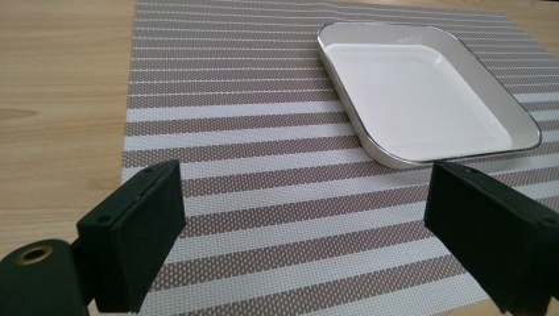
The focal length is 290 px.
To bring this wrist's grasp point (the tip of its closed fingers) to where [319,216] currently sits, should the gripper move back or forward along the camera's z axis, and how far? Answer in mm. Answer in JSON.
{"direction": "forward", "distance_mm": 52}

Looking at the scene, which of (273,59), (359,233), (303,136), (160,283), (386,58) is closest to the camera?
(160,283)

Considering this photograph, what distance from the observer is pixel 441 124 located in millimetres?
229

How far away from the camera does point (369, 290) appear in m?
0.147

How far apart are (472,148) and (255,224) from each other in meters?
0.181

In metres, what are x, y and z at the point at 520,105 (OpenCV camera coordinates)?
(0.197, -0.043, 0.232)

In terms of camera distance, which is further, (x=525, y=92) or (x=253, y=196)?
(x=525, y=92)

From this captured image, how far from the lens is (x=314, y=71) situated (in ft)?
0.785

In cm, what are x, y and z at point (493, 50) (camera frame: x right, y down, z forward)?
(23.8, -12.0, 31.6)

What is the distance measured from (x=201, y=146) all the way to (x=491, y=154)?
20.2cm

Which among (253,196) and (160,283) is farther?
(253,196)

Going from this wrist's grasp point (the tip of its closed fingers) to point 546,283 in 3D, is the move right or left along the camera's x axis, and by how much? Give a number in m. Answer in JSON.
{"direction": "right", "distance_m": 0.050}

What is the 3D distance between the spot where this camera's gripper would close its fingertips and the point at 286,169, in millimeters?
67

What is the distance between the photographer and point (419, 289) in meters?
0.152

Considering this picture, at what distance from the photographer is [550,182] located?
215 mm

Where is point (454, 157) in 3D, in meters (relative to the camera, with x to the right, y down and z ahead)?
(0.122, -0.001, 0.199)

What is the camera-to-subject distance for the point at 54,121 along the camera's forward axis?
16.9cm

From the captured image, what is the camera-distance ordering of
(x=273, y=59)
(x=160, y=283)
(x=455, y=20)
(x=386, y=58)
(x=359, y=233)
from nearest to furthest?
(x=160, y=283) < (x=359, y=233) < (x=273, y=59) < (x=386, y=58) < (x=455, y=20)

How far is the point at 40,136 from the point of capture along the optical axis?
0.533 ft

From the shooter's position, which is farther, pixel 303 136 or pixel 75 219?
pixel 303 136

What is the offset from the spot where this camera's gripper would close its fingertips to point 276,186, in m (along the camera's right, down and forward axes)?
(-0.012, 0.009, 0.058)

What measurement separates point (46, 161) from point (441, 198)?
190 mm

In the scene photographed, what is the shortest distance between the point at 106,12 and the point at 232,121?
15.4 cm

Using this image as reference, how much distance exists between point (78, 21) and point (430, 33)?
0.313 metres

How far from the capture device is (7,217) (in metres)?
0.136

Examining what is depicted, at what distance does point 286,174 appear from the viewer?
0.177m

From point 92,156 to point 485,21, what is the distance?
1.459 feet
